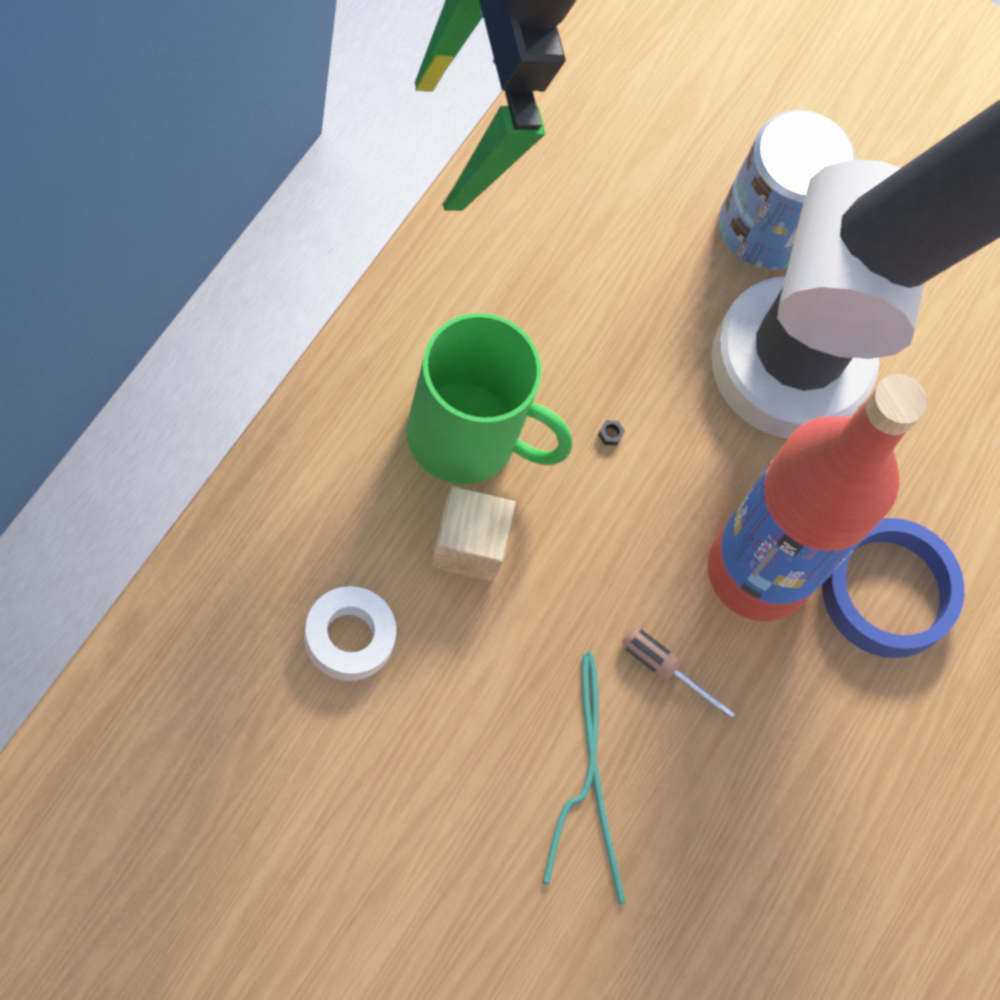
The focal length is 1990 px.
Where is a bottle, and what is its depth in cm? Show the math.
Pixel: (814, 504)
Edges: (777, 453), (866, 534)
Span in the image = sqrt((866 - 777)^2 + (534 - 453)^2) = 120 px
Actual span ≈ 7.4 cm
Distance = focal length * actual span / span in the image = 1990 * 7.4 / 120 = 122.7 cm
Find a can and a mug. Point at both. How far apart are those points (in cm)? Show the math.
Can: at (778, 185), depth ≈ 138.1 cm
Mug: at (482, 385), depth ≈ 140.5 cm
Offset across the image ≈ 24.7 cm
Depth offset = 140.5 - 138.1 = 2.4 cm
Distance = sqrt(offset across the image^2 + depth offset^2) = sqrt(24.7^2 + 2.4^2) = 24.8 cm
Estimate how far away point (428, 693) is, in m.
1.330
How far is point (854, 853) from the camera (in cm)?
133.3
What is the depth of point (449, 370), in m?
1.383
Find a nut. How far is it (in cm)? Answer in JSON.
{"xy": [614, 426], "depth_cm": 141.3}
